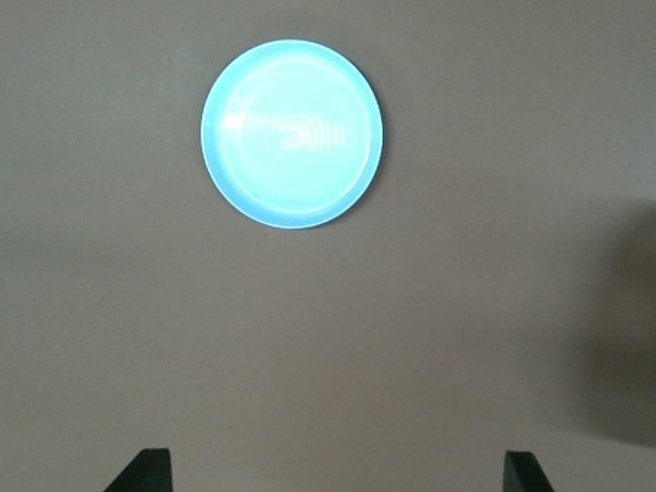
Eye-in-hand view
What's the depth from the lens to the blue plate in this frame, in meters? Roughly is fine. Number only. 0.57
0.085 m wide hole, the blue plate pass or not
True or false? false
